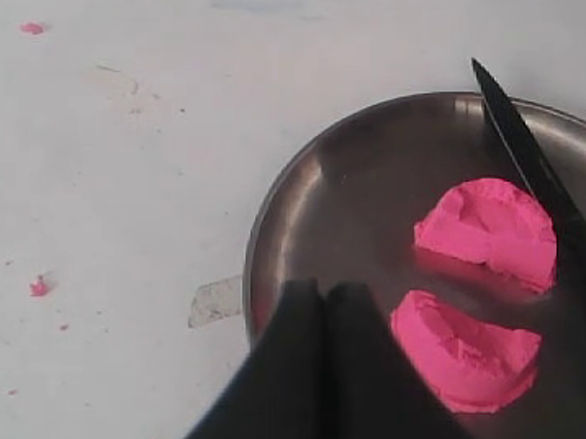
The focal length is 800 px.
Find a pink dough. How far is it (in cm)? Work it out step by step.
Location: (490, 230)
Opposite edges: (435, 205), (556, 248)
Size in the image = √((556 − 435)² + (248 − 205)²) = 128 px
Actual size ≈ 6.5 cm
Distance from the camera = focal length × actual size ÷ size in the image = 800 × 6.5 ÷ 128 = 40.6 cm
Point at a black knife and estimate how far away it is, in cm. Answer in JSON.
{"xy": [580, 244], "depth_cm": 41.9}
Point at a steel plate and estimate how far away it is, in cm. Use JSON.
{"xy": [334, 195], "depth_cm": 46.0}
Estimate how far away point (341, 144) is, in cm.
48.1
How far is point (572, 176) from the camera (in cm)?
47.1
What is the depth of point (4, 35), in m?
0.53
